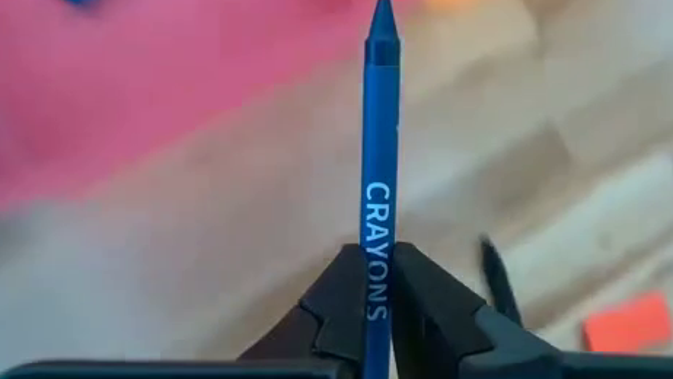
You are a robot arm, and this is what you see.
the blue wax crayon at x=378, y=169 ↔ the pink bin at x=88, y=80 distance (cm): 16.9
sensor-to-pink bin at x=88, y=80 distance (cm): 20.8
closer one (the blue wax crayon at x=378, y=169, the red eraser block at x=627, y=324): blue wax crayon
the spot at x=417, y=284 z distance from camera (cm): 8.3
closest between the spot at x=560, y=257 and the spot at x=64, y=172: spot at x=64, y=172
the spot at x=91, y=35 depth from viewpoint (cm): 20.9
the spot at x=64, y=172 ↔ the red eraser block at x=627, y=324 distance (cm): 27.8
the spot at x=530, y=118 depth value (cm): 23.9
